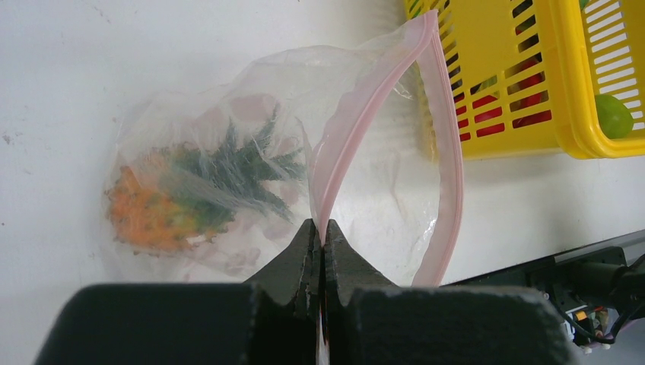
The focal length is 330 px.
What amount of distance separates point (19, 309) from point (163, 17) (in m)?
0.348

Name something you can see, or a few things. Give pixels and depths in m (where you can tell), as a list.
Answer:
- pink zipper (357,114): 0.135 m
- clear zip-top bag (229,122)

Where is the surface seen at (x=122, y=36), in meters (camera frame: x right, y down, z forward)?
(-0.234, -0.171, 0.374)

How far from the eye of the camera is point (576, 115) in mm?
216

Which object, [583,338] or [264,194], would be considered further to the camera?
[583,338]

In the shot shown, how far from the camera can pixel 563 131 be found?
0.746ft

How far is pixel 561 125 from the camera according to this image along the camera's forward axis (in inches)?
8.99

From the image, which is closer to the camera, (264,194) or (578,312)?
(264,194)

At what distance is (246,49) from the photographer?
1.342 ft

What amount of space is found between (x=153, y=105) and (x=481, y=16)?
0.356 meters

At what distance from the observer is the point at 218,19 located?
15.91 inches

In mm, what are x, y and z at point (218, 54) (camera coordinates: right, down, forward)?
(-132, -161, 399)

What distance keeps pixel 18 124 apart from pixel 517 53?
486mm

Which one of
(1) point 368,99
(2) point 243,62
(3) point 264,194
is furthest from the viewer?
(2) point 243,62

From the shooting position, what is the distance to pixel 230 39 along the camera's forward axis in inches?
15.96

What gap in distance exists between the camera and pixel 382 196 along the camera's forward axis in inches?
16.89

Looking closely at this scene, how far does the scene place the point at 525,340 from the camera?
30 mm

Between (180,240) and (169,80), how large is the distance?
0.186 m
